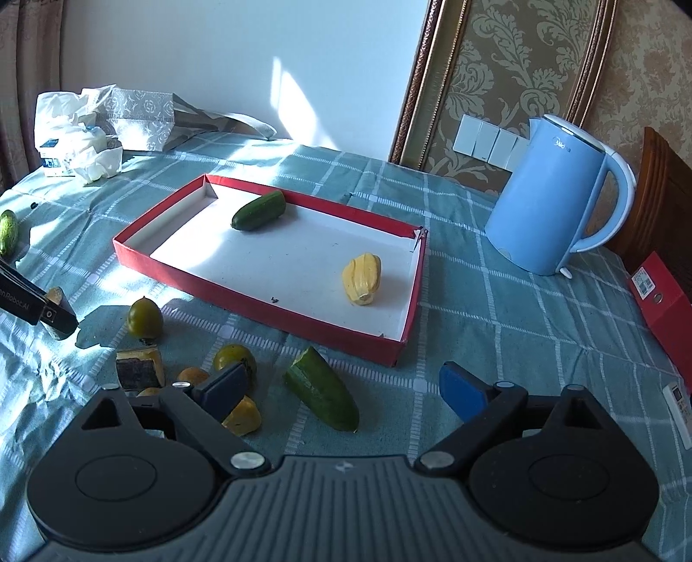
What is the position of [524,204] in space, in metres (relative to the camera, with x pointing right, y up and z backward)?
(0.272, 0.125, -0.418)

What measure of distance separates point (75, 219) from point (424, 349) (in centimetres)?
49.1

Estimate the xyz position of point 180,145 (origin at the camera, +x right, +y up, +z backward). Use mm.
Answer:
(-328, 288, -549)

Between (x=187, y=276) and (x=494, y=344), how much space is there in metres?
0.319

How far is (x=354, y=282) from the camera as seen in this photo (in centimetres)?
31.3

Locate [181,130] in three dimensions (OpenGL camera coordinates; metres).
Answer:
(-0.331, 0.323, -0.547)

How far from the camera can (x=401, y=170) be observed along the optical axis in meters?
0.625

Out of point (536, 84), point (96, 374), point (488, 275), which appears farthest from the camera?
point (536, 84)

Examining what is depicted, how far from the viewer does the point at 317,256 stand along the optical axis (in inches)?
14.41

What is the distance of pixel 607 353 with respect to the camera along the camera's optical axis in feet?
1.113

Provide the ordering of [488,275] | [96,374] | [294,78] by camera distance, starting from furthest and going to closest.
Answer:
[294,78] > [488,275] > [96,374]

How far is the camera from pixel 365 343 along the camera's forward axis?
0.262 meters

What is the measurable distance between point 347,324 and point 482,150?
0.562m

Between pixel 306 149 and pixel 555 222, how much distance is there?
47.7 centimetres

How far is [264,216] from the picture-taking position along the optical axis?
380mm

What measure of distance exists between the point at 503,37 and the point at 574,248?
45.9cm

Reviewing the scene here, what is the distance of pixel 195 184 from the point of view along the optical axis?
399 mm

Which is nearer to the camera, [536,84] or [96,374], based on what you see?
[96,374]

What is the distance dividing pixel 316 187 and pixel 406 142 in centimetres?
28.8

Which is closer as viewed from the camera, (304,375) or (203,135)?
(304,375)

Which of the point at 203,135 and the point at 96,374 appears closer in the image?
the point at 96,374

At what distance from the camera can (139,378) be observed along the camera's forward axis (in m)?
0.200

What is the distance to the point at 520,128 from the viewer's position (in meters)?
0.578
